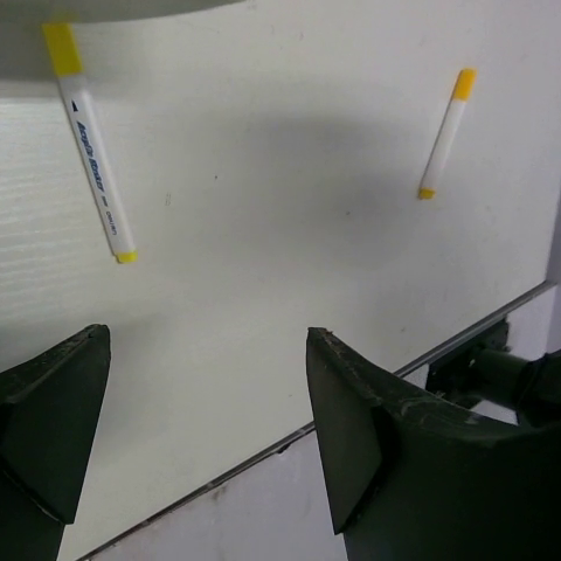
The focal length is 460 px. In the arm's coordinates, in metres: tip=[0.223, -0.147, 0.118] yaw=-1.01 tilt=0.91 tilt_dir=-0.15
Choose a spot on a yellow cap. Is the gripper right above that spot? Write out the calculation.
Yellow cap: at (59, 34)
Going straight down, the gripper lands at: (75, 277)
Gap right in the image: about -0.003 m
Gap up in the image: about 0.110 m
Image right, in the arm's axes = (cos(yaw), sin(yaw)) = (cos(-1.01), sin(-1.01)) = (0.532, -0.847)
Image up, in the arm's axes = (-sin(yaw), cos(yaw)) = (0.847, 0.532)
Move = gap right * image right + gap up * image up = -0.003 * (0.532, -0.847) + 0.110 * (0.847, 0.532) = (0.092, 0.061) m
Goal = tip + move = (0.223, -0.147) + (0.092, 0.061) = (0.315, -0.086) m
Length of the move = sqrt(0.092^2 + 0.061^2) = 0.110 m
Lined up (within 0.02 m)? 0.110 >= 0.02, so no
